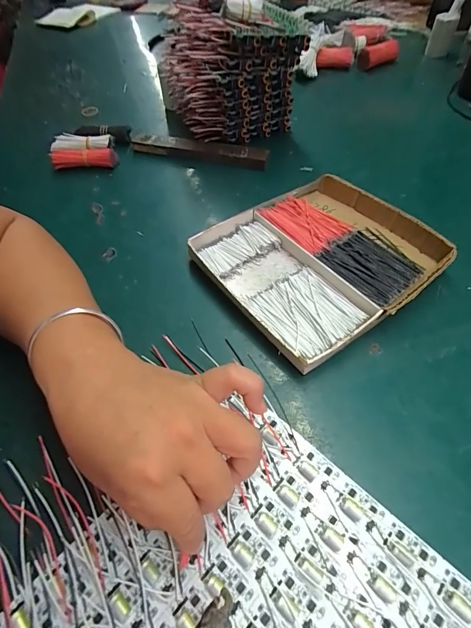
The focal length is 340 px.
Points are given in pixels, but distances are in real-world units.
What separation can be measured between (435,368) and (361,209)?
0.204 m

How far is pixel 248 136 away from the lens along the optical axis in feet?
1.723

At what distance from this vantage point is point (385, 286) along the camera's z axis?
32.6cm

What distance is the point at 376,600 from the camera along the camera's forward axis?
200 millimetres

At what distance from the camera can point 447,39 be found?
2.198 ft

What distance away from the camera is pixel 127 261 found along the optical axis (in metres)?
0.379

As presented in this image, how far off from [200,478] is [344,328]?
0.187 m

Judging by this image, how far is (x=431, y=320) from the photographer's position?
319mm

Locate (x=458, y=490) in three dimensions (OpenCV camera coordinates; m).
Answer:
(0.151, 0.120, 0.234)

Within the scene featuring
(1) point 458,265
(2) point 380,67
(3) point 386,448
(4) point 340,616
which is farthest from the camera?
(2) point 380,67

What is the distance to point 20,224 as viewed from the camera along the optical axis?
11.63 inches

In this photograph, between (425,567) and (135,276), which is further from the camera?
(135,276)

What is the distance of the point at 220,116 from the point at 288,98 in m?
0.103

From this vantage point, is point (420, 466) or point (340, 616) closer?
point (340, 616)

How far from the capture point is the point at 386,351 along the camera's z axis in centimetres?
30.0

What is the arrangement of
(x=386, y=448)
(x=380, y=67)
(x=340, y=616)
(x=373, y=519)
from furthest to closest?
(x=380, y=67) > (x=386, y=448) > (x=373, y=519) > (x=340, y=616)

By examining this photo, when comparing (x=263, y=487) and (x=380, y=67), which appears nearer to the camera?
(x=263, y=487)

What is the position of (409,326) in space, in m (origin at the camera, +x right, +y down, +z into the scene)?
(0.160, 0.012, 0.315)

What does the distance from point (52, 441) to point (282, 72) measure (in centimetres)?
50.6

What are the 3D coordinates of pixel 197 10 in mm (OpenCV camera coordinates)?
(-50, -398, 450)

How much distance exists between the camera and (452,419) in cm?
26.2

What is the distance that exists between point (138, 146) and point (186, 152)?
7.9 cm

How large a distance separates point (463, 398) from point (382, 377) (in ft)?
0.199
